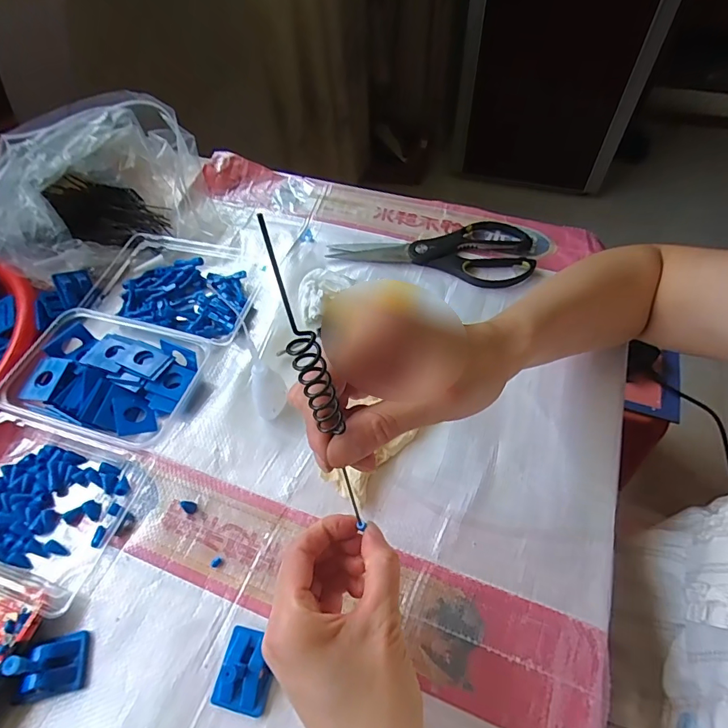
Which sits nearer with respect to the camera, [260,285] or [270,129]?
[260,285]

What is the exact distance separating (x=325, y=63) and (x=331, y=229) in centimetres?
99.9

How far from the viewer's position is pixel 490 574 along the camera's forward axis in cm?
32.4

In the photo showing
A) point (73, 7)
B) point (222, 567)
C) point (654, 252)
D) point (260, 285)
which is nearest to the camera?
point (222, 567)

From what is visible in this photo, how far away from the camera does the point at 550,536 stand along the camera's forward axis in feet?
1.109

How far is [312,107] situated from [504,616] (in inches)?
58.01

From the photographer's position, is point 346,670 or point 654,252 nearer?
point 346,670

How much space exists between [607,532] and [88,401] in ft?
1.439

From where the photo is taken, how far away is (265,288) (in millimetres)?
498

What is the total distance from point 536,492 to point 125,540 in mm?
324

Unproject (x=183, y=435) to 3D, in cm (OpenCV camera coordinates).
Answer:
(-16.2, 6.4, 40.1)

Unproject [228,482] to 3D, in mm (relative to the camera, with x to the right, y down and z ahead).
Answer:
(-112, 98, 374)

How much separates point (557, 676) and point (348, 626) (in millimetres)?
154

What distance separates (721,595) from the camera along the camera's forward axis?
28.6cm

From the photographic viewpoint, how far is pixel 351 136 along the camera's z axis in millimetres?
1552

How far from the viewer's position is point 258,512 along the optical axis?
0.356m

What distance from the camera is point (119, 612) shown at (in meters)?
0.326

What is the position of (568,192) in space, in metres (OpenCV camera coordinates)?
(0.935, -0.787, 2.036)

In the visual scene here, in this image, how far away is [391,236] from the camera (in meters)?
0.527

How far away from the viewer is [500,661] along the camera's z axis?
11.59 inches

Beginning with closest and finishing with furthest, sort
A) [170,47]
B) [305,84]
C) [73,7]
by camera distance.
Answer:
[73,7] < [170,47] < [305,84]

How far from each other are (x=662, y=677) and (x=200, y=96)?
4.997 feet

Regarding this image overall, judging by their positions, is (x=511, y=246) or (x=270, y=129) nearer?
(x=511, y=246)
